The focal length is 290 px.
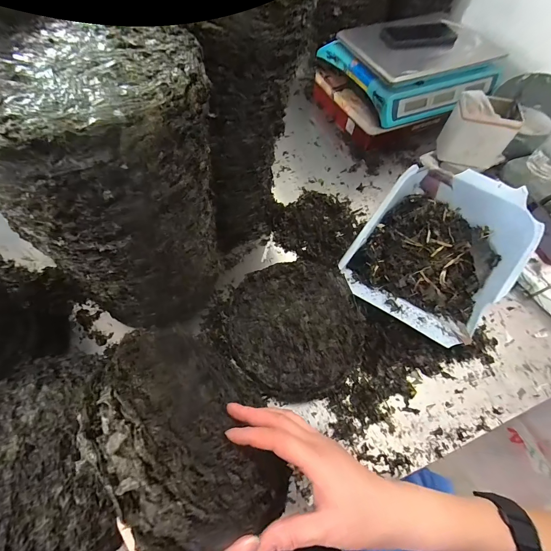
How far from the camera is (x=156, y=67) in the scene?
0.728 feet

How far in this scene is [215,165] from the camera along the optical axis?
44.9 centimetres

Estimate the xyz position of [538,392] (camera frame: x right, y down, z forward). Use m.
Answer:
(0.434, 0.192, 0.486)

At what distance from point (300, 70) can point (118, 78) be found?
0.986m

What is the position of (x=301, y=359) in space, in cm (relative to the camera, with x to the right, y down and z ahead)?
(3.6, 11.7, 41.0)

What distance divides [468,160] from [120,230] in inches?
29.79

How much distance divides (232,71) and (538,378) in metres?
0.659

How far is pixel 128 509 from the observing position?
0.188 meters

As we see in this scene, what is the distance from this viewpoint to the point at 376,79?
2.194 feet

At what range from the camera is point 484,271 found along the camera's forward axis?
1.759 feet

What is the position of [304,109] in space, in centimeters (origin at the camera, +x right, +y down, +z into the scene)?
(8.7, -50.6, 90.0)

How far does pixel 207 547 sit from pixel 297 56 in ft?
1.562

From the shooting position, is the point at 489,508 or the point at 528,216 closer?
the point at 489,508

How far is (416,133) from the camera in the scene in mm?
815

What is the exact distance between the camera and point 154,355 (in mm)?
284

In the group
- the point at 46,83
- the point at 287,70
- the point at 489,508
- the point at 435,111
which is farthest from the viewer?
the point at 435,111

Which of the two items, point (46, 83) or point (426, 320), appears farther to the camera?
point (426, 320)

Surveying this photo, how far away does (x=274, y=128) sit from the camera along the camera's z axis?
16.99 inches

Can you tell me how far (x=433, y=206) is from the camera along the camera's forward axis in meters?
0.551

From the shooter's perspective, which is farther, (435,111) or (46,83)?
(435,111)

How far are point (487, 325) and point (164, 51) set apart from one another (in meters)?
0.632

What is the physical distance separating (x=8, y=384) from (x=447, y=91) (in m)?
0.971

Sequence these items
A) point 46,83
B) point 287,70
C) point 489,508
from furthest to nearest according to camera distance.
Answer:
point 287,70 > point 489,508 > point 46,83
